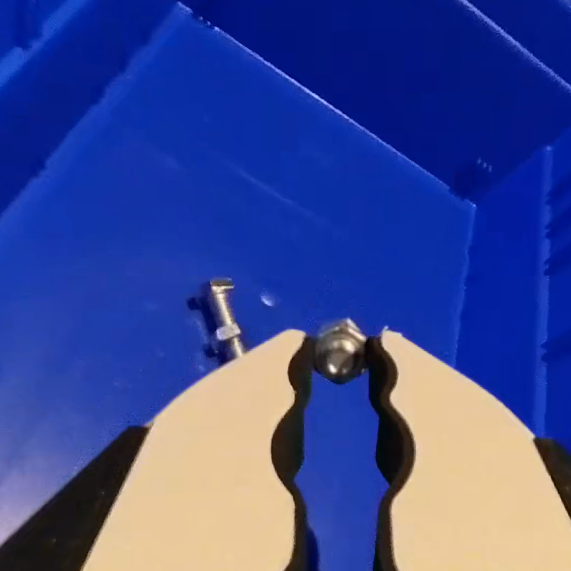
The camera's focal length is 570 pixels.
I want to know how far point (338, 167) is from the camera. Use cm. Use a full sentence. The distance between the lens and point (338, 167) is 29.1 centimetres.
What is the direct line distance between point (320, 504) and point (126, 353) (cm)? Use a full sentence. The estimated distance from point (126, 353) to point (320, 504) is 8.5 centimetres.
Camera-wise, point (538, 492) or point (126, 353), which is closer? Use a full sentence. Looking at point (538, 492) and point (126, 353), the camera sits closer to point (538, 492).
